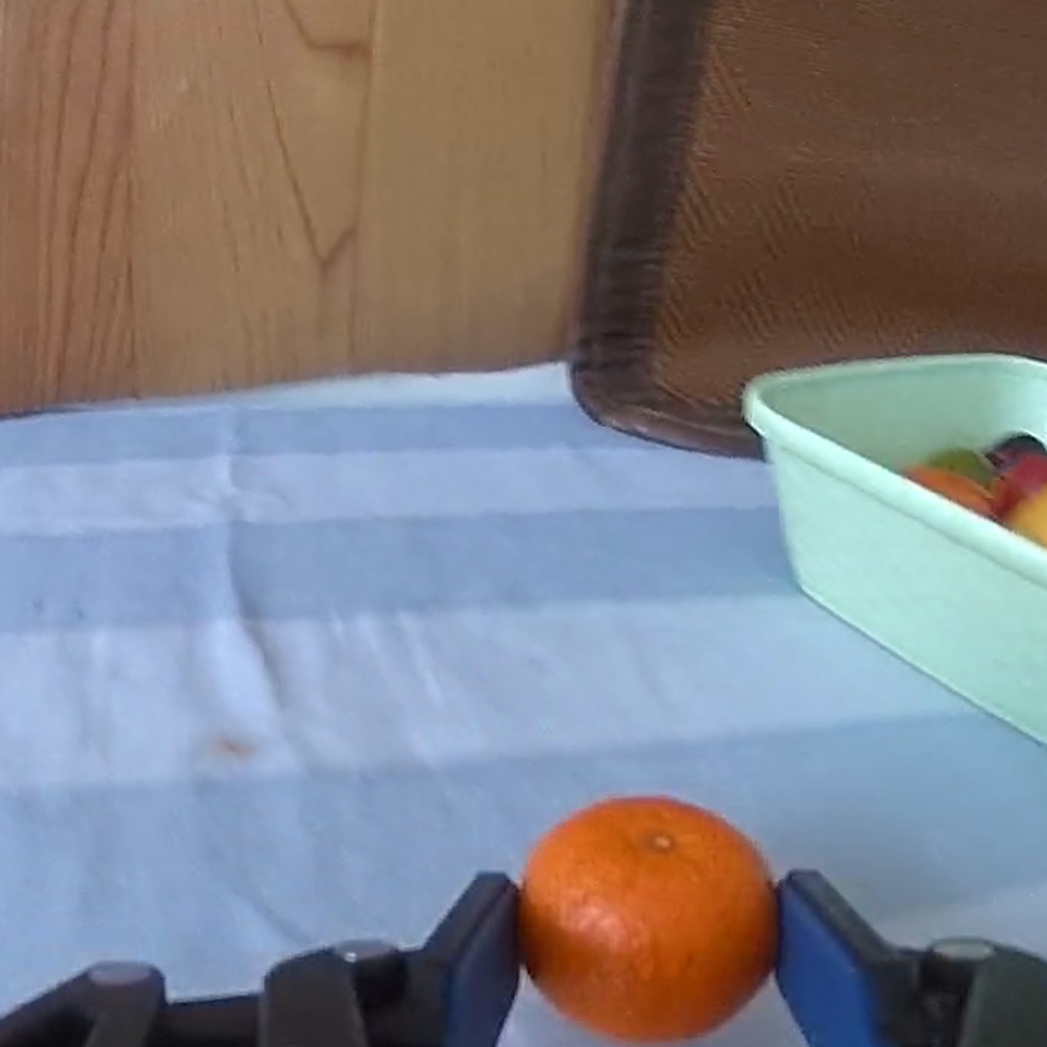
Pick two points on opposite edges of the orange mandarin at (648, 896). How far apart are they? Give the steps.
Physical size ≈ 3.3 cm
Edges: (648, 797), (648, 1044)
Size in pixels = 1044 − 797 = 247 px
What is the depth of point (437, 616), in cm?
28.0
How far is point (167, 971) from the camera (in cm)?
17.0
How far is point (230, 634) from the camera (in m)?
0.258
